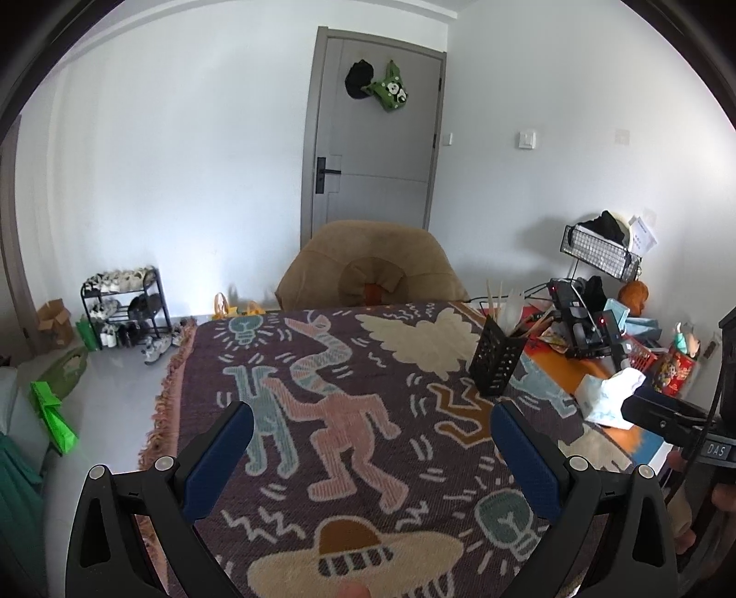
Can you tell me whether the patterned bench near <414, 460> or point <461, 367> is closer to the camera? patterned bench near <414, 460>
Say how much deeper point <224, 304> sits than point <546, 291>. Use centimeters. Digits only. 70.1
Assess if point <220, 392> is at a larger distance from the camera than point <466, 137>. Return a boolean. False
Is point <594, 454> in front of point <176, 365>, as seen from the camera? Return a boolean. True
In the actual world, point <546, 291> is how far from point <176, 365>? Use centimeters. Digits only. 103.3
